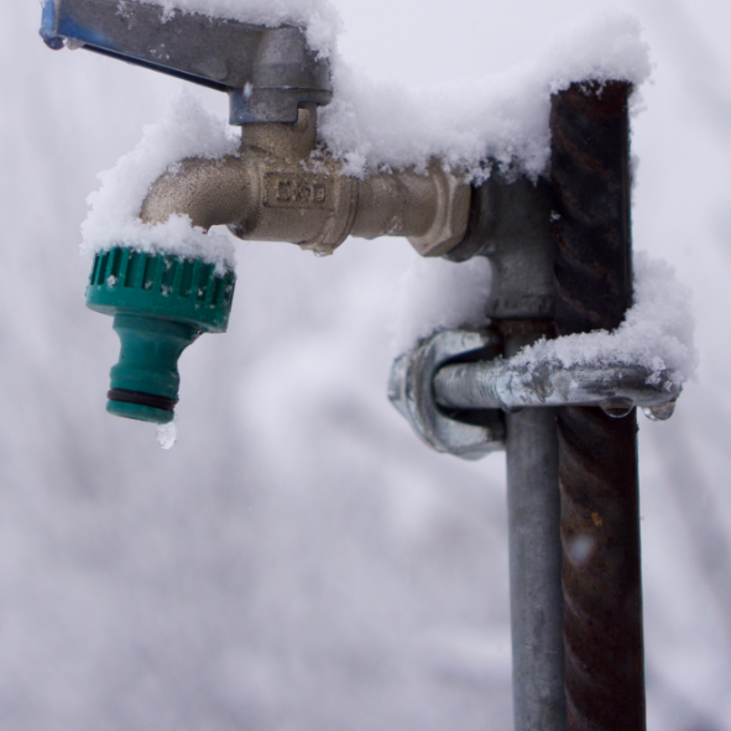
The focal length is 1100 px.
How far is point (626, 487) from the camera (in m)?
0.305
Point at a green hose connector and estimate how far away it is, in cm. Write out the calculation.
Pixel: (155, 323)
Edge pixels: (139, 419), (167, 255)
Apparent size = sqrt((167 - 139)^2 + (419 - 255)^2) = 166 px
Real size ≈ 4.2 cm
Depth = focal length * real size / apparent size = 1100 * 4.2 / 166 = 27.8 cm
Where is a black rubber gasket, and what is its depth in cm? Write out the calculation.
Pixel: (142, 400)
Edge pixels: (106, 393), (175, 405)
Apparent size = sqrt((175 - 106)^2 + (405 - 393)^2) = 70 px
Real size ≈ 1.7 cm
Depth = focal length * real size / apparent size = 1100 * 1.7 / 70 = 26.7 cm
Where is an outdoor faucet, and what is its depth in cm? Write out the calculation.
Pixel: (238, 182)
Edge pixels: (167, 419), (245, 22)
Apparent size = sqrt((245 - 167)^2 + (419 - 22)^2) = 405 px
Real size ≈ 11.1 cm
Depth = focal length * real size / apparent size = 1100 * 11.1 / 405 = 30.1 cm
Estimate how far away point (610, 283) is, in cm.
30.9
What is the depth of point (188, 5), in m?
0.294
